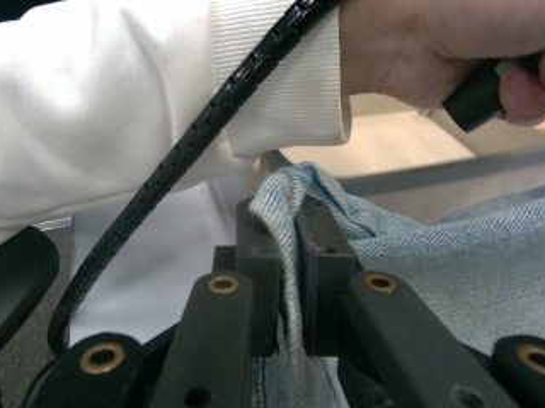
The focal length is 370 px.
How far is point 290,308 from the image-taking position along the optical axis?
0.082 m

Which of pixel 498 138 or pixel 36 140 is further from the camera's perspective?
pixel 498 138

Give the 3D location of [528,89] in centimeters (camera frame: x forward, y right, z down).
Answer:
(15.4, 10.1, -4.6)

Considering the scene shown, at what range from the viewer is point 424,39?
15.3 centimetres

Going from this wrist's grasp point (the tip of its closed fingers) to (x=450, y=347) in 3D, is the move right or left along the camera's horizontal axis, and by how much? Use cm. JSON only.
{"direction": "right", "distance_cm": 2.6}

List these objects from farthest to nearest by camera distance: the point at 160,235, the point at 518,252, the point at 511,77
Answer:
the point at 160,235 > the point at 511,77 > the point at 518,252

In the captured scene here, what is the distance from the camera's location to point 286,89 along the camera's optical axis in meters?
0.156

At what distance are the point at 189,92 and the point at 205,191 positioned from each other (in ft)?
0.523

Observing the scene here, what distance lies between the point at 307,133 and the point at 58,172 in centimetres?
11.8

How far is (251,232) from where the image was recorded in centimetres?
9.0

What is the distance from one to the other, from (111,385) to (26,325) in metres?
1.052

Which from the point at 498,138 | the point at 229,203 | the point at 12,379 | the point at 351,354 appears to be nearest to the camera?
the point at 351,354

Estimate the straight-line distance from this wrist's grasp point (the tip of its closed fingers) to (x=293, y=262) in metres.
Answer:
0.028

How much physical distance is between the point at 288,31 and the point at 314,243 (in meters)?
0.083

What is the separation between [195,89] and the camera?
15.7 centimetres

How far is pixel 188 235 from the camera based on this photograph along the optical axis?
10.89 inches

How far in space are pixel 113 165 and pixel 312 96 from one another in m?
0.099

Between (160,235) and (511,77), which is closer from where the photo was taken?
(511,77)

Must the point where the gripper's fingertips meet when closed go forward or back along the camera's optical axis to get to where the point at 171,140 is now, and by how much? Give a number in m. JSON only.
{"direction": "forward", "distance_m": 0.059}

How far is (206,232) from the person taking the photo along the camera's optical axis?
28.0cm

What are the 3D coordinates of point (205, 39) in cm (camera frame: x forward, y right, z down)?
(14.9, -2.8, -6.7)

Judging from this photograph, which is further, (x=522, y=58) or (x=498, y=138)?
(x=498, y=138)

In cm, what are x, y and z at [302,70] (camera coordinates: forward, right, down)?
(15.0, 1.2, -5.4)

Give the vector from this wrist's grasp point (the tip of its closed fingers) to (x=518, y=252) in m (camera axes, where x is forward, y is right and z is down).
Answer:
(0.021, 0.084, 0.010)

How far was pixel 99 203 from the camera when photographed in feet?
0.625

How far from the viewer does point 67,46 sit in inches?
5.96

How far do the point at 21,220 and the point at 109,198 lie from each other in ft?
0.175
